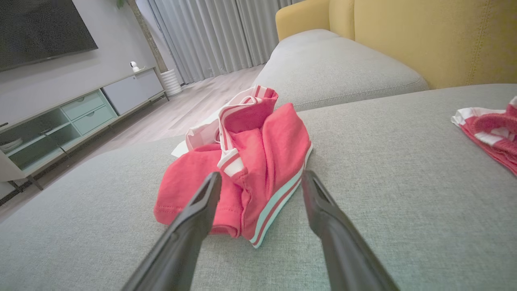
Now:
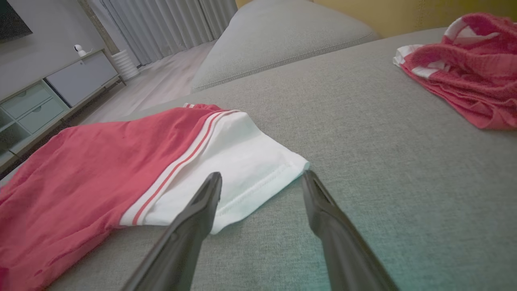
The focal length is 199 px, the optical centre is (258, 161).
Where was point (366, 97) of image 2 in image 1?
[426, 155]
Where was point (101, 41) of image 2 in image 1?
[154, 60]
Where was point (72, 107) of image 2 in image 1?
[120, 115]
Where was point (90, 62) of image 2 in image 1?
[142, 77]
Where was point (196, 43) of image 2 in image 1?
[236, 69]
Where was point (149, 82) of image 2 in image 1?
[190, 100]
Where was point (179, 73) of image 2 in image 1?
[218, 94]
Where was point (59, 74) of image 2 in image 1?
[114, 85]
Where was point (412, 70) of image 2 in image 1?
[476, 135]
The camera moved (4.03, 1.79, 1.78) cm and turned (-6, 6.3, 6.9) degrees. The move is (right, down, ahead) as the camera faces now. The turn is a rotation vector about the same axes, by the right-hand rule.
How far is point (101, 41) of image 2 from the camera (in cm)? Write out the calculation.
In image 1: (154, 60)
Lens distortion: too large to triangulate
Estimated depth ≈ 268.7 cm
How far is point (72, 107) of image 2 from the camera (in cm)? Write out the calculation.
In image 1: (120, 115)
Lens distortion: too large to triangulate
Estimated depth ≈ 189.5 cm
